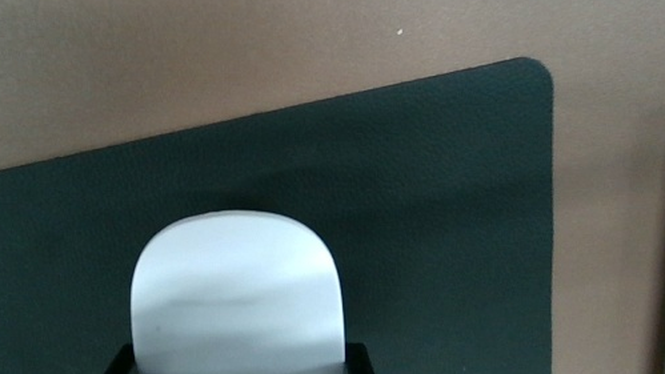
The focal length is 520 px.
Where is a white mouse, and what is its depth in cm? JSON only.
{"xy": [239, 316], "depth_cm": 14.7}
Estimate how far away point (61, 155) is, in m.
0.157
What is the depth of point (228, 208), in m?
0.167
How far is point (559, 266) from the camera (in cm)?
18.3
